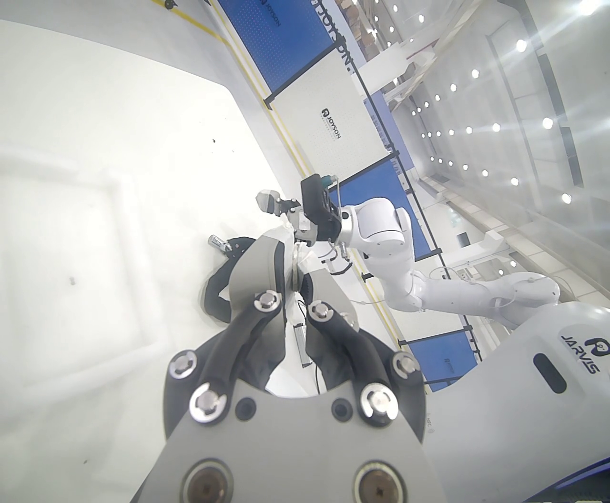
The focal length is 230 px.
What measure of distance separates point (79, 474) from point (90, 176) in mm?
331

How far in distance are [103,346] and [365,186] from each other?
10.471ft

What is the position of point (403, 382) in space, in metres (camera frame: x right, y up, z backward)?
(0.032, -0.039, -0.066)

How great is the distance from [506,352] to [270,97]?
3.382 meters

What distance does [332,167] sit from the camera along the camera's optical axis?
3.050 meters

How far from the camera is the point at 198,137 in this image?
21.18 inches

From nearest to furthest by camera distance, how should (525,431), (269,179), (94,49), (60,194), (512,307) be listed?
(60,194)
(525,431)
(94,49)
(512,307)
(269,179)

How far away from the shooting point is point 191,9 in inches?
85.43

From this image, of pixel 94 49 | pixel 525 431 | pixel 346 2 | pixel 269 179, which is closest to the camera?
pixel 525 431

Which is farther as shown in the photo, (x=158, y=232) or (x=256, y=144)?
(x=256, y=144)

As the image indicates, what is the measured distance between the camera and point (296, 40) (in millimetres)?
2504

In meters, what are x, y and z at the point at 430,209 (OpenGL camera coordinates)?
(3.799, 1.195, -6.370)

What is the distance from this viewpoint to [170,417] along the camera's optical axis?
58 mm

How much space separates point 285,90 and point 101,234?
126.77 inches

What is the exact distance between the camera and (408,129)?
6.531 m

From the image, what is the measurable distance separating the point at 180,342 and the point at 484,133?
7174 mm

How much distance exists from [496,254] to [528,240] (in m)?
0.687

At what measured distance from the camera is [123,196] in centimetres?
29.2

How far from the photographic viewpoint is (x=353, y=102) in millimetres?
2619

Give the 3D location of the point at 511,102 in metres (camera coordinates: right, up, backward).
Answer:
(4.237, 2.949, -4.100)

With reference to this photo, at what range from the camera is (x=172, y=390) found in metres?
0.064

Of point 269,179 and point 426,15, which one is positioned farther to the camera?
point 426,15

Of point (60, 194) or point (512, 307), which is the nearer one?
point (60, 194)
